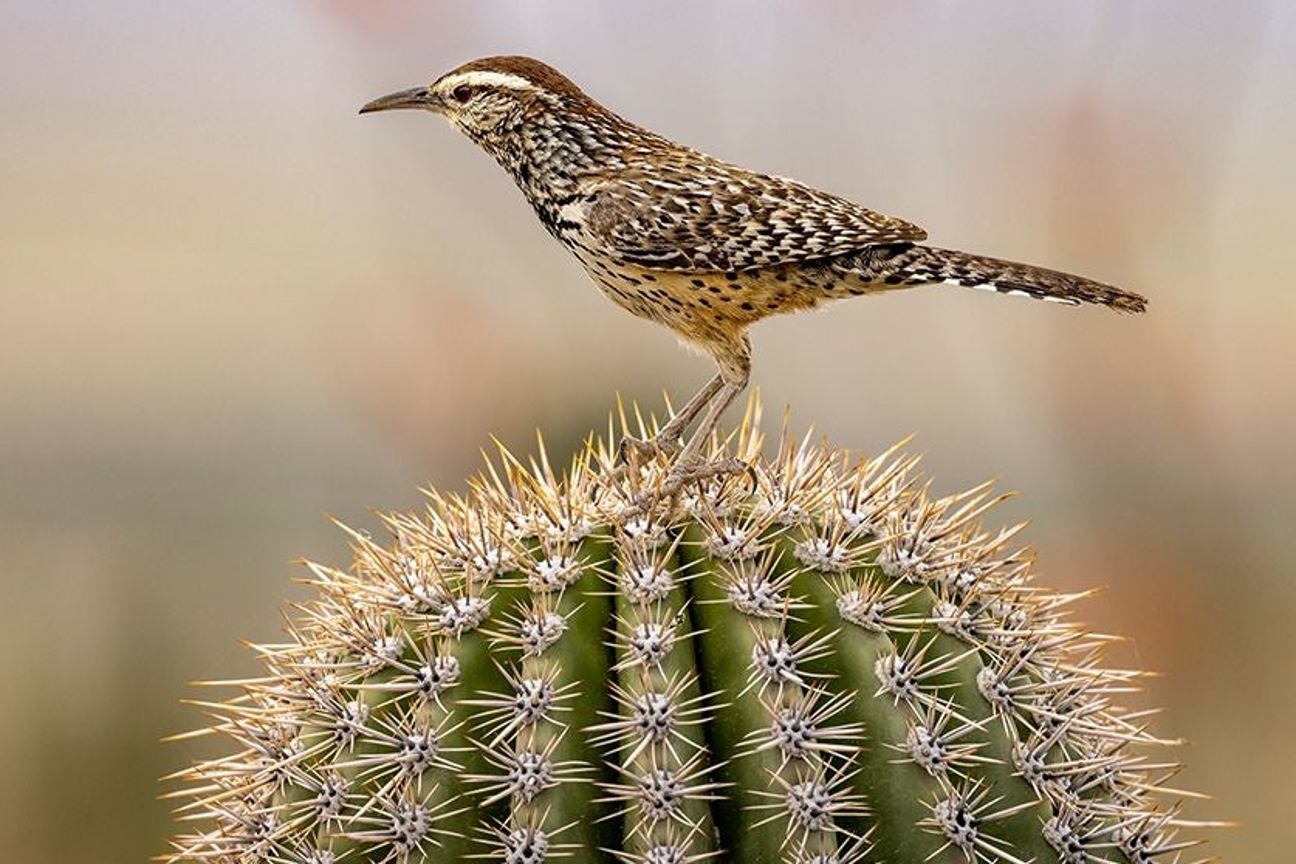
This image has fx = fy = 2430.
Q: Please tell me the depth of the cactus wren as seen from the camera.
A: approximately 57.1 centimeters
Q: For the cactus wren, is its width over 10 centimeters? True or false?
A: false
Q: How long is the cactus wren, as best you can tell?
A: approximately 19.0 centimeters
